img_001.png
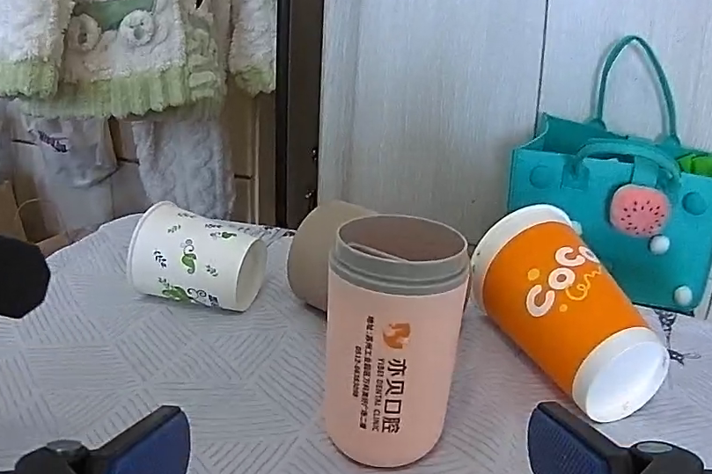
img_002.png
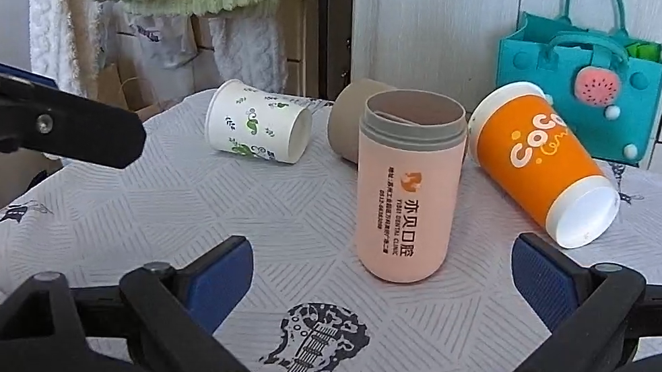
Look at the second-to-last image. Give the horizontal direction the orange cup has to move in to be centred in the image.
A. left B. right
A
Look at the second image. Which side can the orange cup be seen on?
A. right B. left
A
